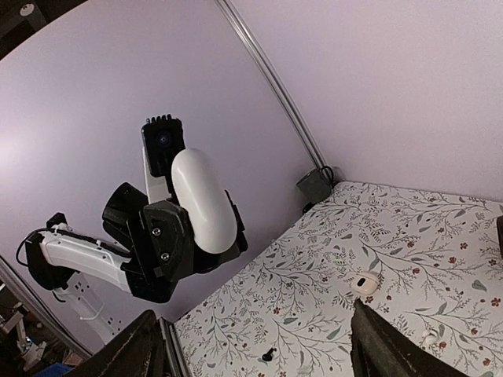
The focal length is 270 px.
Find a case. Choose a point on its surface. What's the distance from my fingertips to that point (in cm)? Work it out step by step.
Where the fingertips would meet: pixel (256, 324), depth: about 9.3 cm
Case: pixel (203, 200), depth: about 14.7 cm
Forward = object depth - fingertip depth = 14.7 - 9.3 = 5.4 cm
Right of the fingertips: about -2.9 cm
Down from the fingertips: about -4.5 cm
Distance = sqrt(forward^2 + right^2 + down^2) = sqrt(5.4^2 + (-2.9)^2 + (-4.5)^2) = 7.6 cm
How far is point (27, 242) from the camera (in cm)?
33.3
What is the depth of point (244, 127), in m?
0.804
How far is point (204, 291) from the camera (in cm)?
79.0
